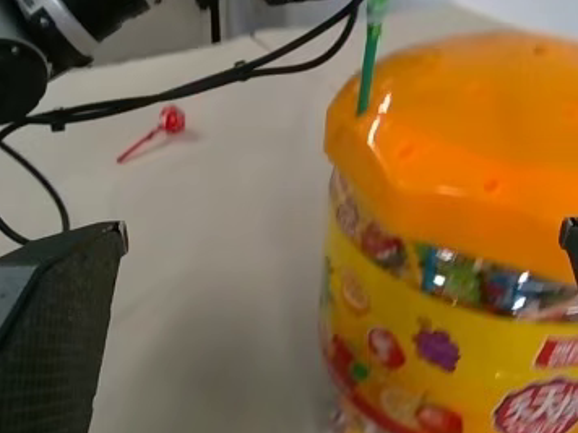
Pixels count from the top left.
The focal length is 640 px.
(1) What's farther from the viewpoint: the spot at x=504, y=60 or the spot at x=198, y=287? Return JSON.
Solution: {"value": "spot at x=198, y=287"}
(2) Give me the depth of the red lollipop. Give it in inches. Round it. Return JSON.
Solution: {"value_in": 24}
